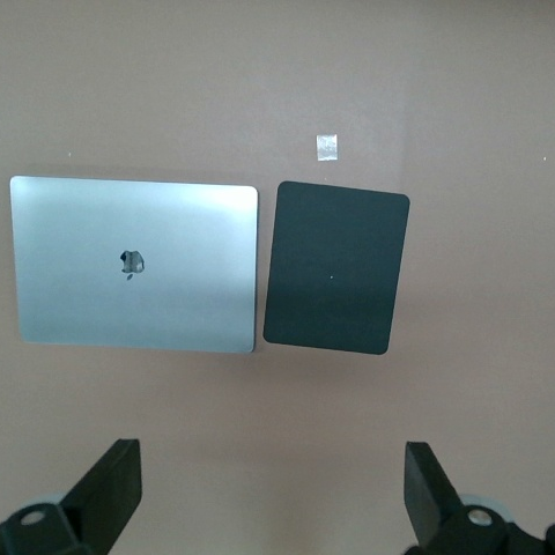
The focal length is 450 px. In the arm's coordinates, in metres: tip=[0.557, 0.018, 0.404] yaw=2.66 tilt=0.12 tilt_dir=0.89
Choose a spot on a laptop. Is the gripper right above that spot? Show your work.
Laptop: at (145, 265)
Spot straight below the gripper: (301, 266)
Gap right in the image ≈ -0.194 m
Gap up in the image ≈ 0.006 m
Image right, in the arm's axes = (cos(yaw), sin(yaw)) = (cos(2.66), sin(2.66)) = (-0.886, 0.463)
Image up, in the arm's axes = (-sin(yaw), cos(yaw)) = (-0.463, -0.886)
Move = gap right * image right + gap up * image up = -0.194 * (-0.886, 0.463) + 0.006 * (-0.463, -0.886) = (0.169, -0.095) m
Goal = tip + move = (0.557, 0.018) + (0.169, -0.095) = (0.726, -0.077) m
Distance to move = sqrt(0.169^2 + (-0.095)^2) = 0.194 m
Lined up (within 0.02 m)? 0.194 >= 0.02, so no
